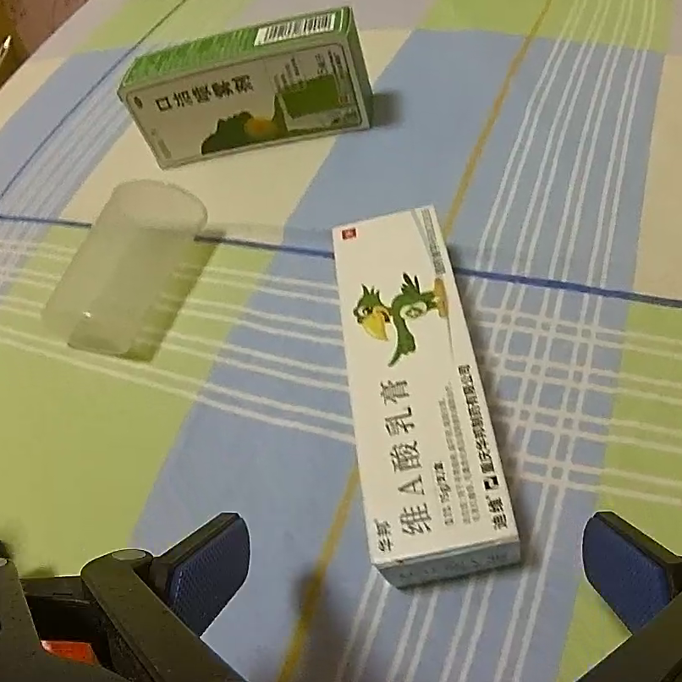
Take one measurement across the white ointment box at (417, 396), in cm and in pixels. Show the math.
Real span ≈ 3.9 cm
Edges: (351, 411), (482, 383)
Span in pixels = √((482 − 351)² + (411 − 383)²) = 134 px
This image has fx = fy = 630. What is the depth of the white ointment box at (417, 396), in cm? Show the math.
Depth = focal length × real span ÷ span in pixels = 630 × 3.9 ÷ 134 = 18.3 cm
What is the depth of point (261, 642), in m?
0.177
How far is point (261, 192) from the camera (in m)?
0.281
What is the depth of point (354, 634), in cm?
17.5
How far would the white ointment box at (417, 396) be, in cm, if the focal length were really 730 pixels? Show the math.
Depth = focal length × real span ÷ span in pixels = 730 × 3.9 ÷ 134 = 21.2 cm
